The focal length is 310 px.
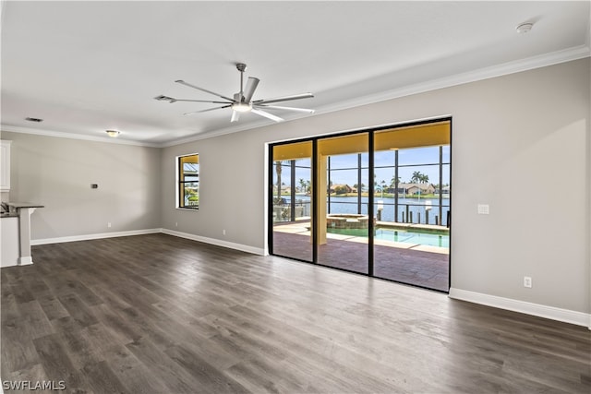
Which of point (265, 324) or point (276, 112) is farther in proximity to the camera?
point (276, 112)

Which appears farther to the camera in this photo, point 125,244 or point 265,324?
point 125,244

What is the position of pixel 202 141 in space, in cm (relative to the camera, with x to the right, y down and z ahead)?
(-232, -138, 766)

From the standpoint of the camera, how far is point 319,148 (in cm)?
553

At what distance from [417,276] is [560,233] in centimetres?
187

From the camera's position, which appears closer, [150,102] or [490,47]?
[490,47]

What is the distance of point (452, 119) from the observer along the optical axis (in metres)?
3.79

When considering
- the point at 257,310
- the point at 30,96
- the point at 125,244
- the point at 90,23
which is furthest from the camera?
the point at 125,244

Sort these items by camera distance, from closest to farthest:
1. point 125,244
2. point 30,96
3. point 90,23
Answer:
point 90,23 → point 30,96 → point 125,244

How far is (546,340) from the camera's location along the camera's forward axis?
2.70 meters

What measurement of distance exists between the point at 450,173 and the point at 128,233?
8245 mm

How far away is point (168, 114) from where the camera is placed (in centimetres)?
561

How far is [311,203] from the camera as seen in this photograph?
563cm

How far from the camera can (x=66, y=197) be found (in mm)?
7527

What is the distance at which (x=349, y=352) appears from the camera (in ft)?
8.20

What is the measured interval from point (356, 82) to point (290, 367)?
130 inches

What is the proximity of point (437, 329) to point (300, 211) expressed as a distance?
11.1 feet

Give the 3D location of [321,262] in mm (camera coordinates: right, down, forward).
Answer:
(466, 1161, 5430)

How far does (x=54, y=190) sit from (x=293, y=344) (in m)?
7.55

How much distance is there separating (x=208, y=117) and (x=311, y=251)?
3.25 meters

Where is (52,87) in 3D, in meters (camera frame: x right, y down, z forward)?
(-3.27, -1.48, 4.12)

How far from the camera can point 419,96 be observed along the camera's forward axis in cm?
404

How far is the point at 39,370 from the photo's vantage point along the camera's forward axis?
224cm
